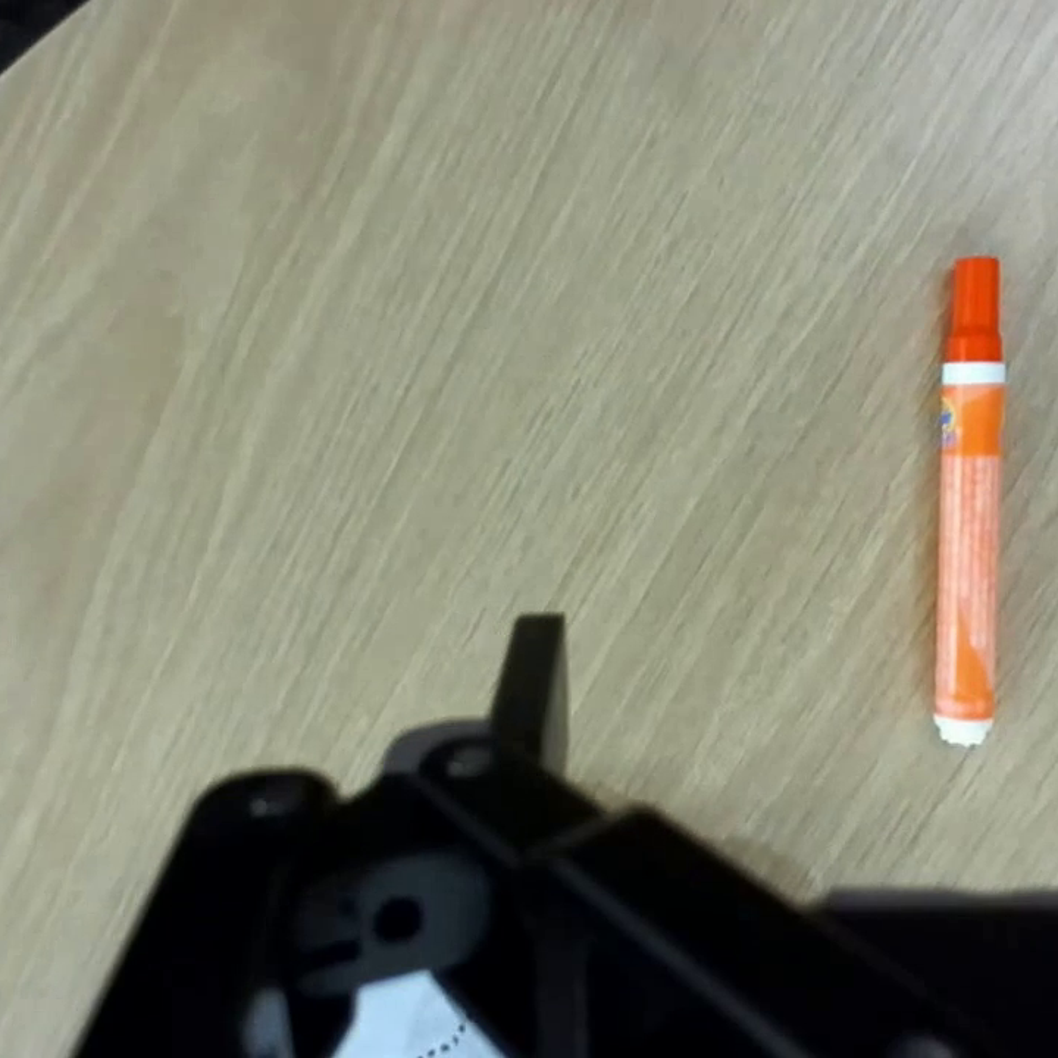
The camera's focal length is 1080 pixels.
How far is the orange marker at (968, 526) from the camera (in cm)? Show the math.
Real size ≈ 13.0 cm
Endpoints: (961, 744), (977, 258)
Size in the image = √((977 - 961)² + (744 - 258)²) = 486 px
Distance from the camera = focal length · real size / size in the image = 1080 · 13.0 / 486 = 28.9 cm
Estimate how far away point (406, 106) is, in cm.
30.6
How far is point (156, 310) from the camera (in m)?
0.32
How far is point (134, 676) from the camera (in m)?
0.33
